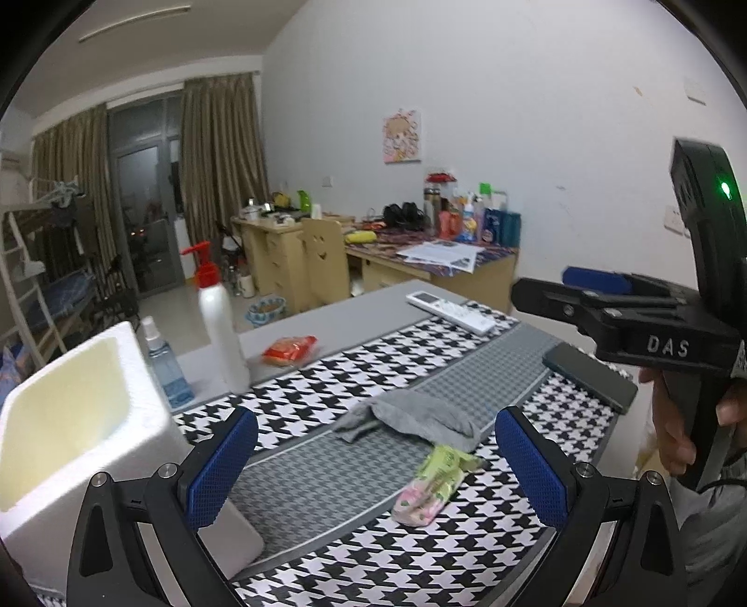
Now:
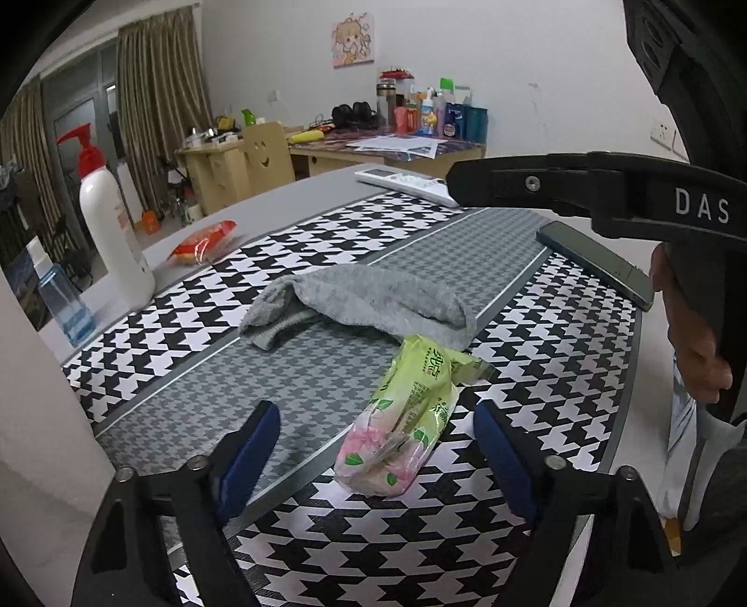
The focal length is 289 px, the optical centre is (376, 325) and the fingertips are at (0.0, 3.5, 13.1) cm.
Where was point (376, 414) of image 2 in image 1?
[418, 482]
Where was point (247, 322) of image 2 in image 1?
[341, 425]
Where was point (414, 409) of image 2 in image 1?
[437, 481]
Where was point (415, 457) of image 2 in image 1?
[435, 507]
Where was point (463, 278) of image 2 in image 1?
[480, 400]
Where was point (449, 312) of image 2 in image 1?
[464, 428]
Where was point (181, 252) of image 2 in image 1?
[272, 355]
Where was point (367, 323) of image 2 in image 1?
[414, 433]
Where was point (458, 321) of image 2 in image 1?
[469, 433]
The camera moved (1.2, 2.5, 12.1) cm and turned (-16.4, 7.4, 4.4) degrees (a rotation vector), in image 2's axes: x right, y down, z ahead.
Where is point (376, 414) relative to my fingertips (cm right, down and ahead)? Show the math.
In image 1: (418, 482)
Lens distortion: too large to triangulate
Estimated depth ≈ 9.6 cm
Right of the camera = (x - centre x) · depth / focal length = (376 - 376) · 9.6 / 289 = 0.0 cm
Down from the camera = (y - centre y) · depth / focal length = (414 - 325) · 9.6 / 289 = 3.0 cm
Offset = (right, down, depth) - fingertips = (0.0, 3.0, 9.6) - (0.0, 3.5, 13.1) = (0.0, -0.5, -3.5) cm
Is that point where the fingertips would close? maybe
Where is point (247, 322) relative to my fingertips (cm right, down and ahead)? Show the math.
In image 1: (341, 425)
Lens distortion: too large to triangulate
Estimated depth ≈ 16.4 cm
Right of the camera ≈ -7.8 cm
Down from the camera ≈ -0.2 cm
Offset = (right, down, depth) - fingertips = (-7.8, -0.2, 16.4) - (0.0, 3.5, 13.1) = (-7.8, -3.7, 3.3) cm
Is that point where the fingertips would close? no
